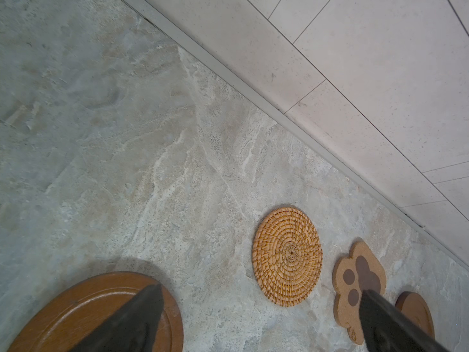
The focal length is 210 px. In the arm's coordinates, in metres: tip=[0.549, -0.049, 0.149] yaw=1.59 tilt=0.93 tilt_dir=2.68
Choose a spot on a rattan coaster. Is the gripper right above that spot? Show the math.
Rattan coaster: at (287, 255)
Spot straight below the gripper: (182, 273)
Gap right in the picture ≈ 0.123 m
Gap up in the picture ≈ 0.013 m
Picture right, in the arm's axes = (cos(yaw), sin(yaw)) = (cos(1.59), sin(1.59)) = (-0.019, 1.000)
Picture up, in the arm's axes = (-sin(yaw), cos(yaw)) = (-1.000, -0.019)
Move = gap right × picture right + gap up × picture up = 0.123 × (-0.019, 1.000) + 0.013 × (-1.000, -0.019) = (-0.015, 0.123) m
Goal = tip + move = (0.549, -0.049) + (-0.015, 0.123) = (0.534, 0.074) m
Length of the move = √((-0.015)² + 0.123²) = 0.124 m
Lined up (within 0.02 m)? 0.124 ≥ 0.02, so no
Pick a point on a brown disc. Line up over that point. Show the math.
Brown disc: at (81, 308)
Spot straight below the gripper: (182, 273)
Gap right in the picture ≈ -0.071 m
Gap up in the picture ≈ -0.019 m
Picture right, in the arm's axes = (cos(yaw), sin(yaw)) = (cos(1.59), sin(1.59)) = (-0.019, 1.000)
Picture up, in the arm's axes = (-sin(yaw), cos(yaw)) = (-1.000, -0.019)
Move = gap right × picture right + gap up × picture up = -0.071 × (-0.019, 1.000) + (-0.019) × (-1.000, -0.019) = (0.020, -0.071) m
Goal = tip + move = (0.549, -0.049) + (0.020, -0.071) = (0.569, -0.120) m
Length of the move = √(0.020² + (-0.071)²) = 0.074 m
Lined up before moving (within 0.02 m)? 0.074 ≥ 0.02, so no
